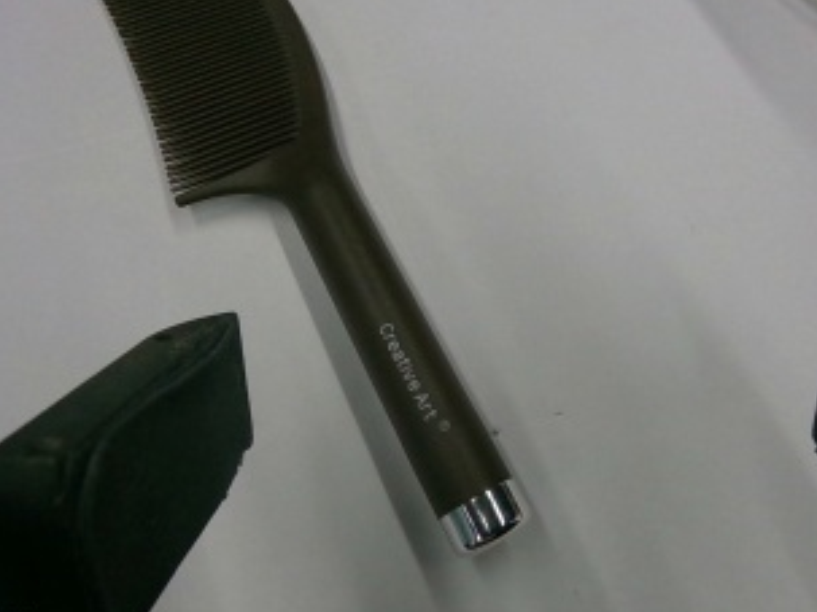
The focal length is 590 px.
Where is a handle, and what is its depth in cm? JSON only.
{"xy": [440, 430], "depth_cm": 13.0}
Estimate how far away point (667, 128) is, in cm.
19.8
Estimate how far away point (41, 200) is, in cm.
16.1
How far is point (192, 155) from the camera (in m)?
0.166
